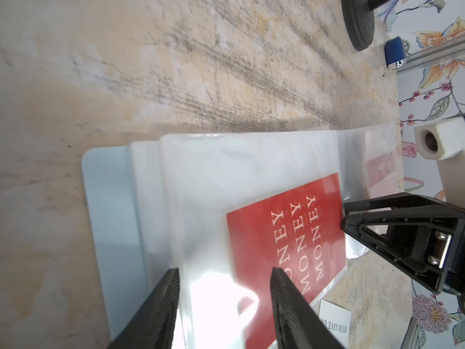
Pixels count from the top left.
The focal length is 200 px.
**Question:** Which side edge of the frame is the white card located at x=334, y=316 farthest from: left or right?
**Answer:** left

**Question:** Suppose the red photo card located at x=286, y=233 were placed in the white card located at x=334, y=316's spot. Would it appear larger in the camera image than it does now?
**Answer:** no

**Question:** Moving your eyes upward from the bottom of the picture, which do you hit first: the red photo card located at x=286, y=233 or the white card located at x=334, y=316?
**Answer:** the white card

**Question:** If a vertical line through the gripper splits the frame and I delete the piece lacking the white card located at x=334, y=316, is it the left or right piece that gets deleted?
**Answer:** left

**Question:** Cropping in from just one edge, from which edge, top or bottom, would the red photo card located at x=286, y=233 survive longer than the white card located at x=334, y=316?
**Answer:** bottom

